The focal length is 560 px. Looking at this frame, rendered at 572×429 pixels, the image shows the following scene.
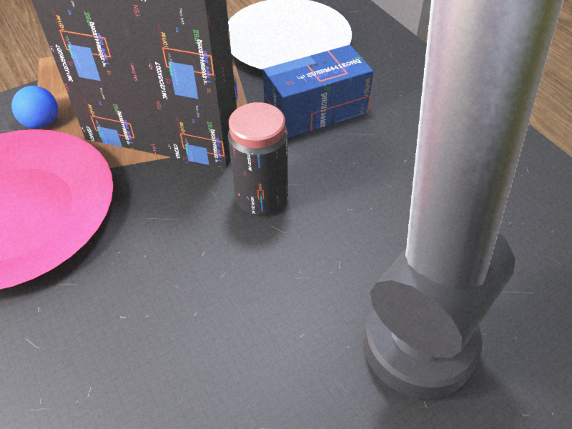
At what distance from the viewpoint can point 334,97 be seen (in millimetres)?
736

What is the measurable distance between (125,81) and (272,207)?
0.22 meters

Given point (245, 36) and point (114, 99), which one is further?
point (245, 36)

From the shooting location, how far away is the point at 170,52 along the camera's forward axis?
600 millimetres

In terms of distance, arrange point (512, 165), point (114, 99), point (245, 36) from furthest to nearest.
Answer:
1. point (245, 36)
2. point (114, 99)
3. point (512, 165)

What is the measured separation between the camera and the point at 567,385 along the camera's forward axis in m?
0.54

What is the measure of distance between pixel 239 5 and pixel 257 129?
1.90 m

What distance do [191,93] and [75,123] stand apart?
9.13 inches

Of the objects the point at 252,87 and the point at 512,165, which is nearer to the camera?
the point at 512,165

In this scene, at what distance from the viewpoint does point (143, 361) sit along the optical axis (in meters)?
0.56

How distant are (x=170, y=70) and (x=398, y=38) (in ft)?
1.41

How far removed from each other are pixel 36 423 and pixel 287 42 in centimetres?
63.5

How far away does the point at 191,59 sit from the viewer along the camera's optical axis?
599 millimetres

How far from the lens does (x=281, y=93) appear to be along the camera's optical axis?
2.305 feet

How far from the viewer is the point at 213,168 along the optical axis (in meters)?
0.72

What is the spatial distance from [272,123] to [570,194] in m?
0.38

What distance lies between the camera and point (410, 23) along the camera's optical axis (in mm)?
1742

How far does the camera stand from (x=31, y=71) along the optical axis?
6.711 ft

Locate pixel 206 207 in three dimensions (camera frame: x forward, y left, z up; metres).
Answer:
(0.680, 0.095, 0.008)

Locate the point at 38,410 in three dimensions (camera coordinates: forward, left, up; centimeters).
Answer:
(52.6, 23.0, -18.3)

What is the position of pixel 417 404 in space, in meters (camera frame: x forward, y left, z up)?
(0.526, -0.123, -0.177)

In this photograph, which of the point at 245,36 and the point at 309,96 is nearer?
the point at 309,96

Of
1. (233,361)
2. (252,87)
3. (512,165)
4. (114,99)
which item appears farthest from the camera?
(252,87)
